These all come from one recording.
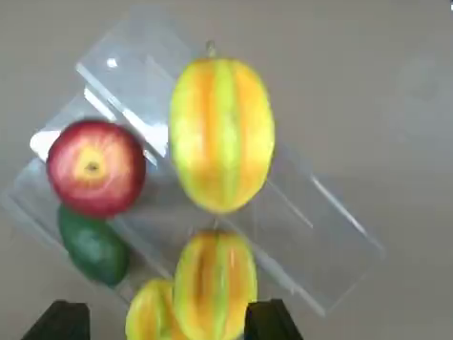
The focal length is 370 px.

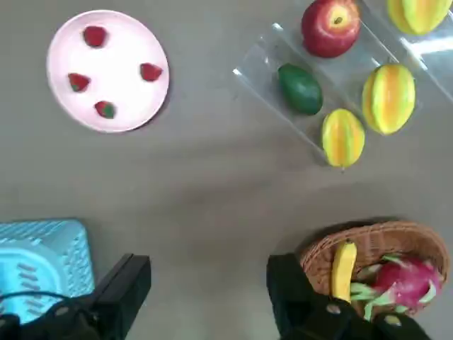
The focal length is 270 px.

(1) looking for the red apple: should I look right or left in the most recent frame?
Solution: right
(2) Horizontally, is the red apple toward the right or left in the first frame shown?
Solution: left
